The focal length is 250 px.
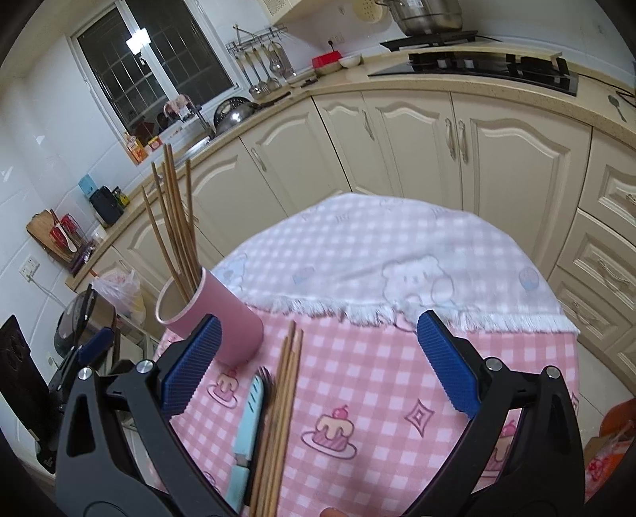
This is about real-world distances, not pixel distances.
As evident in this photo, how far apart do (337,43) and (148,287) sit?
1.999 meters

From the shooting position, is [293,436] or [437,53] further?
[437,53]

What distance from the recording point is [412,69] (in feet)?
2.177

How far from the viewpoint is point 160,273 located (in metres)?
1.114

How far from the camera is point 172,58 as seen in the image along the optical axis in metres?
1.075

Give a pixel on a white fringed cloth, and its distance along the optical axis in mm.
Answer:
[398, 259], 277 mm

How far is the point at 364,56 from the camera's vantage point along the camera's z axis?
124.7 centimetres

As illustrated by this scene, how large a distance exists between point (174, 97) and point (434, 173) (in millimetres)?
1651

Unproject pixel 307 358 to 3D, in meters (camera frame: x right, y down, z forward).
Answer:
(-0.013, 0.119, 0.239)

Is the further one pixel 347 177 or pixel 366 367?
pixel 347 177

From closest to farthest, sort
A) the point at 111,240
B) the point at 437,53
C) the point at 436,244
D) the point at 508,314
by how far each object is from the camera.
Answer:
the point at 508,314 → the point at 436,244 → the point at 437,53 → the point at 111,240

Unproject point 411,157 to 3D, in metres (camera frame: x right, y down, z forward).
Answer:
(0.345, -0.332, 0.844)

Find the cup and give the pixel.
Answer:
(237, 326)

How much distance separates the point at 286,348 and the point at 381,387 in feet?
0.368

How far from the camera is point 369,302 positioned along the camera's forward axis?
0.252 metres

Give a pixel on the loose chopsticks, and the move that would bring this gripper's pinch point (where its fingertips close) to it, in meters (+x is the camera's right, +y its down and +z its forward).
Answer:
[280,418], offset (-0.040, 0.134, 0.067)

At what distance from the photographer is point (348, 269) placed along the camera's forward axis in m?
0.297

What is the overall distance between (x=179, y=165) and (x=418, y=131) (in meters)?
1.131

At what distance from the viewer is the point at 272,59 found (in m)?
1.340

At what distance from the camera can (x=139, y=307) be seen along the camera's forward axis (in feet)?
3.319
